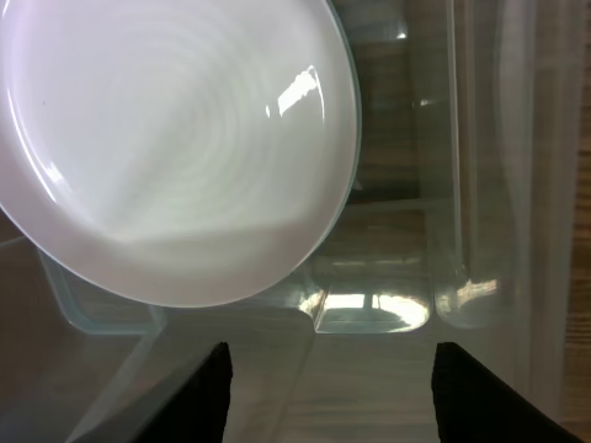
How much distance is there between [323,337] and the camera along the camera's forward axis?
0.25 meters

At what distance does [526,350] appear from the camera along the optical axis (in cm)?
21.5

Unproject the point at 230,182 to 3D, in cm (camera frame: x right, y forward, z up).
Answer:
(-3.1, 20.1, 1.9)

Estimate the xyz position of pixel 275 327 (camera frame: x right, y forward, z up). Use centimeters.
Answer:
(-1.2, 25.2, -6.7)

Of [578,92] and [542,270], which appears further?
[542,270]

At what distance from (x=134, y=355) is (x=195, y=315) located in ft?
0.21

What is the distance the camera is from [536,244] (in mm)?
194

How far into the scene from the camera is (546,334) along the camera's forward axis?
0.21 m

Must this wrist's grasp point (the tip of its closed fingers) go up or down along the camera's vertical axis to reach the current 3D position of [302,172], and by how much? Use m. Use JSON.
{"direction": "up", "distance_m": 0.057}

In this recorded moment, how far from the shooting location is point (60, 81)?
20.2 centimetres

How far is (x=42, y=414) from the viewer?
0.34 metres

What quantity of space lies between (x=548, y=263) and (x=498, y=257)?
25mm

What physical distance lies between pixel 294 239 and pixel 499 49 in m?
0.13

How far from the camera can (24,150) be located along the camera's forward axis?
0.699 ft

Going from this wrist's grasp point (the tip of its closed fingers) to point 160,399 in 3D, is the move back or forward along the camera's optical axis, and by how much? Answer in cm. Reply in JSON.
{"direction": "back", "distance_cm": 2.7}

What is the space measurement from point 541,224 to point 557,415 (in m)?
0.12

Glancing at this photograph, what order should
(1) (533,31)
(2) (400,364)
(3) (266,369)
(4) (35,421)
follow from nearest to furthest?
(1) (533,31)
(2) (400,364)
(3) (266,369)
(4) (35,421)

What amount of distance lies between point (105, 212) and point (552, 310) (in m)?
0.25

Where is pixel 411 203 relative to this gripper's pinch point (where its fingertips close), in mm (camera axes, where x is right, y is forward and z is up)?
(54, 109, 44)

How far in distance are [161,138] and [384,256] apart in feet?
0.43

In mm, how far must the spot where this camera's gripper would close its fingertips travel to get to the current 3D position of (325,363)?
168

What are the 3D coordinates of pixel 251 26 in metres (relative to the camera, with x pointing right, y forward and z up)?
(-0.018, 0.169, 0.082)

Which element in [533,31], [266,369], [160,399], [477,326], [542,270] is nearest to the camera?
[160,399]

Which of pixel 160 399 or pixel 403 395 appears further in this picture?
pixel 403 395

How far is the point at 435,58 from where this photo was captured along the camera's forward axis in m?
0.18

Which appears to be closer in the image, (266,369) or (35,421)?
(266,369)

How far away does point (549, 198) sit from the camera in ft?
0.61
